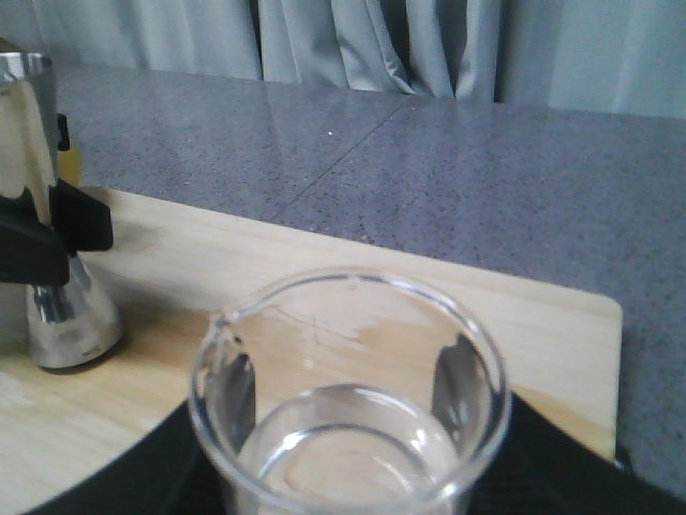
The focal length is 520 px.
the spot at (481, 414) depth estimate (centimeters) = 8.7
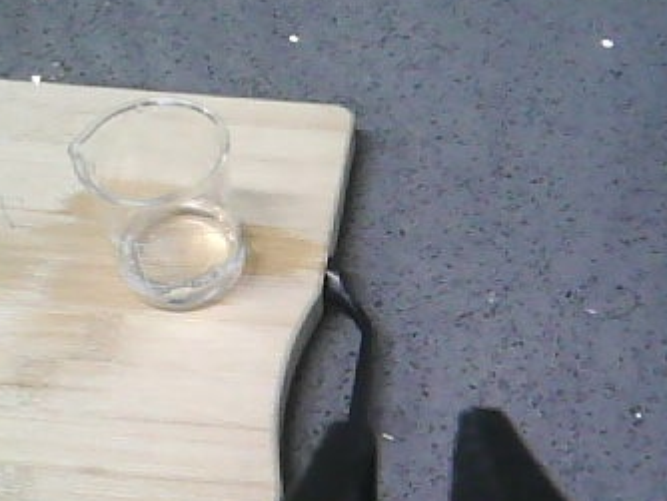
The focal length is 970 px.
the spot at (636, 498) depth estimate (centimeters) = 31.7
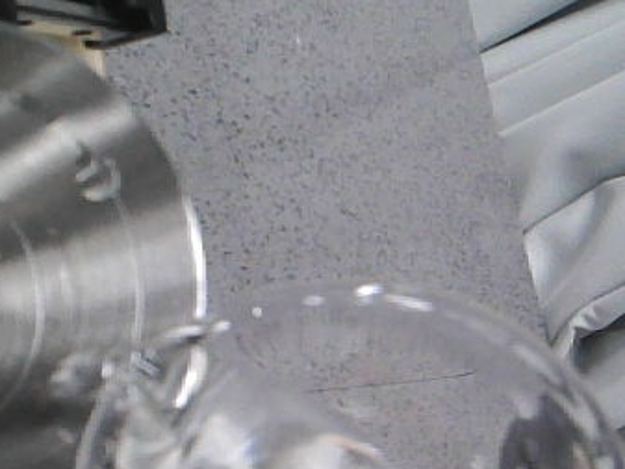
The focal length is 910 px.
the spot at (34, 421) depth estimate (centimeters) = 9.6
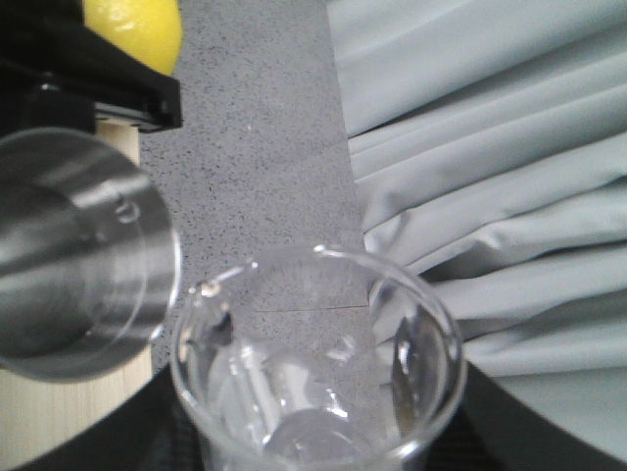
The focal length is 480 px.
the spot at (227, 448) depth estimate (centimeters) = 7.5
